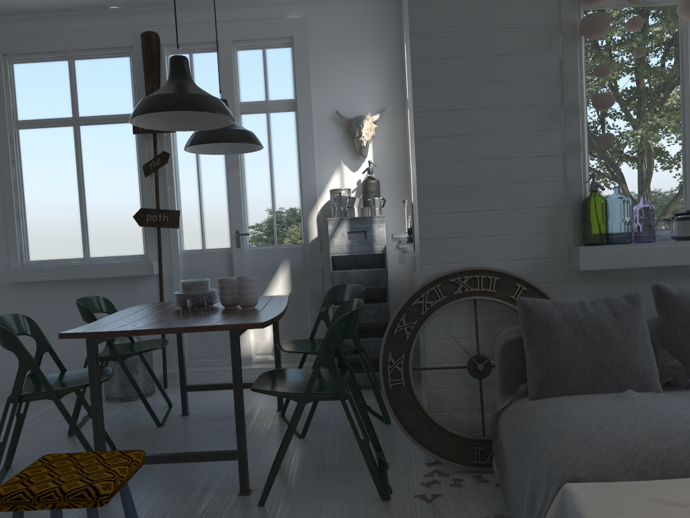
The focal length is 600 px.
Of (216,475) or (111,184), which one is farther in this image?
(111,184)

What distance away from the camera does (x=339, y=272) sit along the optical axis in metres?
5.16

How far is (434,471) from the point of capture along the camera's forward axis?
3.37 metres

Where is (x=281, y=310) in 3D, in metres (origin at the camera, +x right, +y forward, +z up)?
(-0.40, 3.71, -0.25)

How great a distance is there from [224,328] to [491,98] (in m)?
1.99

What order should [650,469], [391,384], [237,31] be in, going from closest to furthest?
[650,469]
[391,384]
[237,31]

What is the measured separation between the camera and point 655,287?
3091mm

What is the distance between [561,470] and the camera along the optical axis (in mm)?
2227

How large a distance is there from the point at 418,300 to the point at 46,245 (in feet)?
14.0

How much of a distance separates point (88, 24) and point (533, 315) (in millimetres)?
5151

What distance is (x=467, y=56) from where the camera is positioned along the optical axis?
136 inches

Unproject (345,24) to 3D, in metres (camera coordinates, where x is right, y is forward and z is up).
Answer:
(0.00, 5.75, 2.36)

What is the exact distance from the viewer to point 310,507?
3.01 meters

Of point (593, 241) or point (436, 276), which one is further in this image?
point (593, 241)

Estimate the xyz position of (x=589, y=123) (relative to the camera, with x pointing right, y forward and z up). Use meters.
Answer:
(1.44, 3.52, 0.86)

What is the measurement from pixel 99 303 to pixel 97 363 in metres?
1.87

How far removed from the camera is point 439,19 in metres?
3.44

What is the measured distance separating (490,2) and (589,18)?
555mm

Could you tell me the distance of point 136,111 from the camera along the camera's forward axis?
3.56m

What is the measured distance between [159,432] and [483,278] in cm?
261

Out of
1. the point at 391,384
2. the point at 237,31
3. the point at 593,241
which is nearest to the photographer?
the point at 391,384

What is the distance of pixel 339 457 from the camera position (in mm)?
3678
